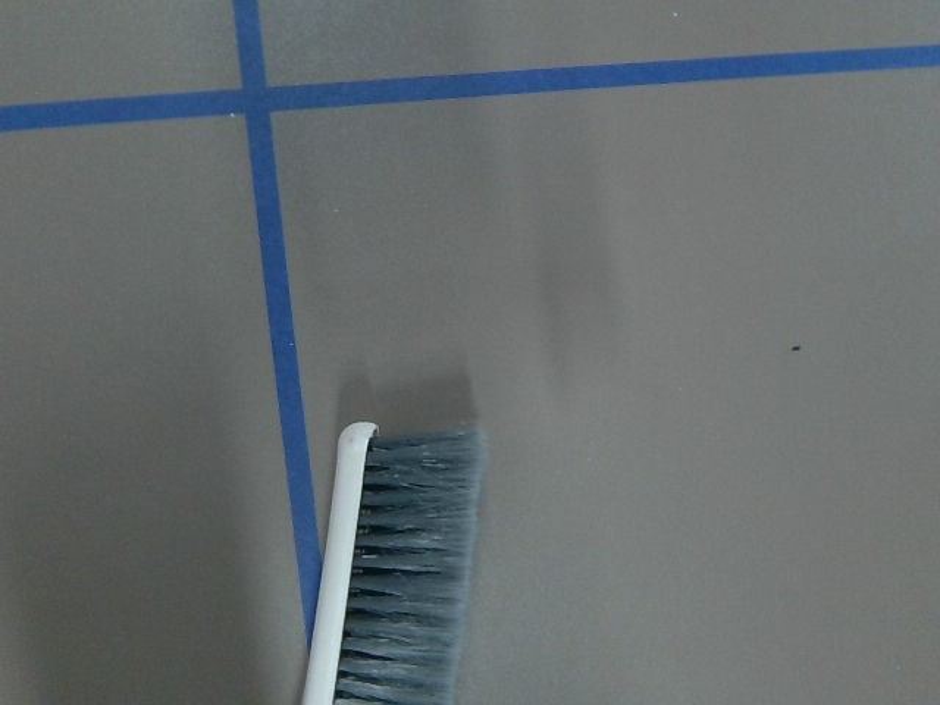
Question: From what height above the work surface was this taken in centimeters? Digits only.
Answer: 29.3

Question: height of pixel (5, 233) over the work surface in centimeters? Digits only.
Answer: 0.0

